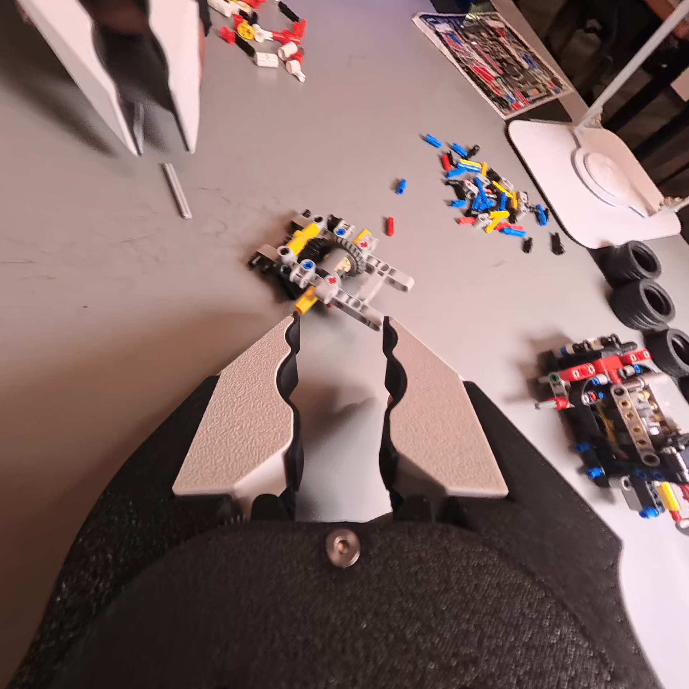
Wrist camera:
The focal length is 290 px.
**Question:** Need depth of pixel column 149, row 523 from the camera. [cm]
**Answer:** 5.6 cm

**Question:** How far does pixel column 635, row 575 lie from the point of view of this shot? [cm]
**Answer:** 17.9 cm

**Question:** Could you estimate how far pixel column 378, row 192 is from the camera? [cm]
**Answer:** 22.7 cm

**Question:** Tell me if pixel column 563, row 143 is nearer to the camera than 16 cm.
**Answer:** no

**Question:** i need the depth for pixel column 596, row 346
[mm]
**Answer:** 211 mm

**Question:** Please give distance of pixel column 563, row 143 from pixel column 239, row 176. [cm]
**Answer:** 37.8 cm

